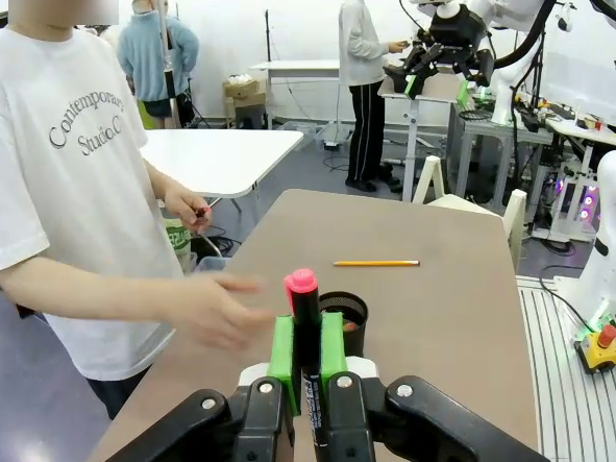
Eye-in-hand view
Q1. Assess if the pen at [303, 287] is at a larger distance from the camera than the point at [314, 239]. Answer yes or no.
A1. No.

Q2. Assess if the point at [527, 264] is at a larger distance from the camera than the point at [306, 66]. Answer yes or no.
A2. No.

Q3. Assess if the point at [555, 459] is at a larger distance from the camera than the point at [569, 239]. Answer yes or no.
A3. No.

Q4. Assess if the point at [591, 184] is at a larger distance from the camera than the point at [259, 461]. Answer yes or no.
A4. Yes.

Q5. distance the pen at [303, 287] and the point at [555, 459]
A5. 68 centimeters.

